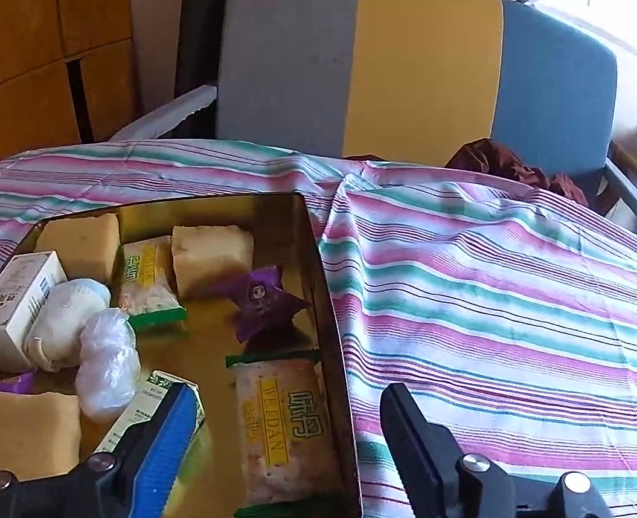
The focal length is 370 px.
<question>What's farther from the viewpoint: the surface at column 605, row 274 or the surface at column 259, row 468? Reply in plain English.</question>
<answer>The surface at column 605, row 274, by depth.</answer>
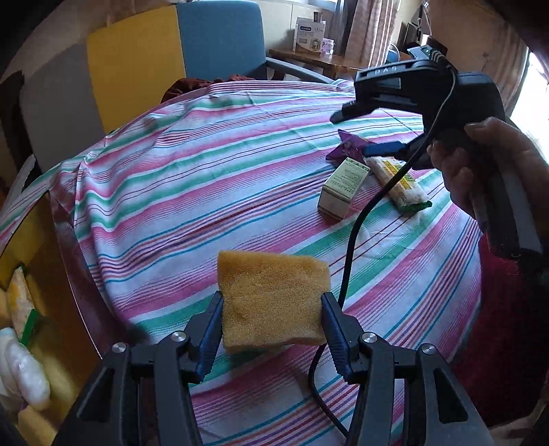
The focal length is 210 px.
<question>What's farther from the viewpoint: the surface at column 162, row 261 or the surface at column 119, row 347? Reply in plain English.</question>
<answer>The surface at column 162, row 261, by depth.</answer>
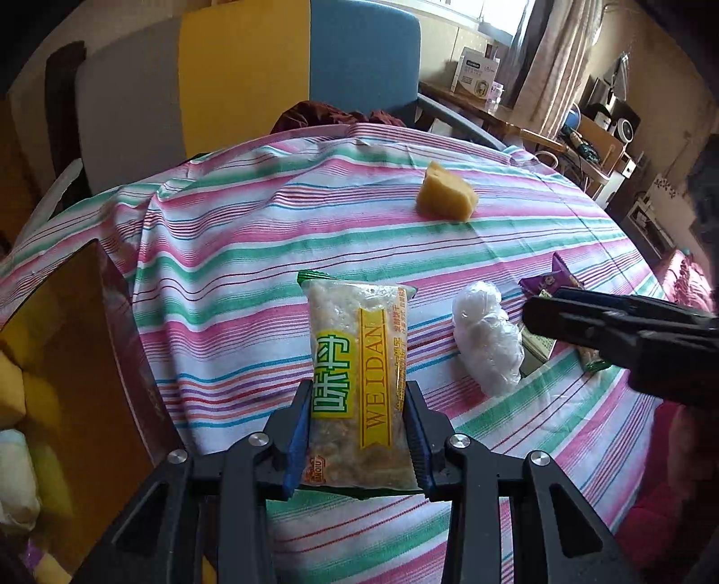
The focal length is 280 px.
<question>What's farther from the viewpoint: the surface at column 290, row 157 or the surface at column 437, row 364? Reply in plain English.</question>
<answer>The surface at column 290, row 157, by depth.</answer>
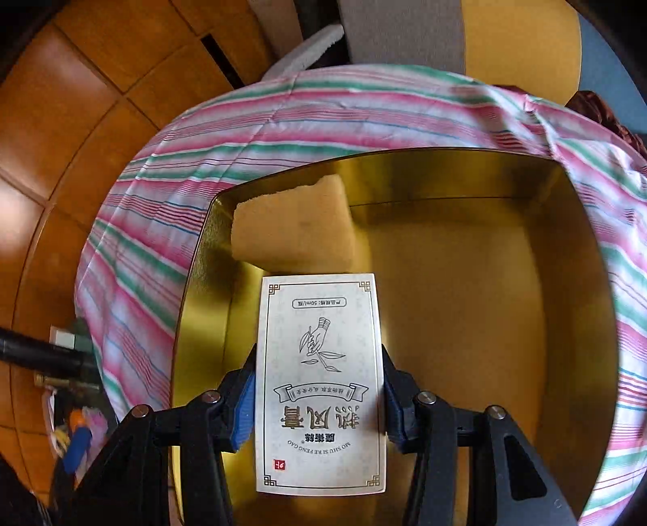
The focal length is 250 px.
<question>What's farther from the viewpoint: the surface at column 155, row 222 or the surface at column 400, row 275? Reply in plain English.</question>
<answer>The surface at column 155, row 222, by depth.</answer>
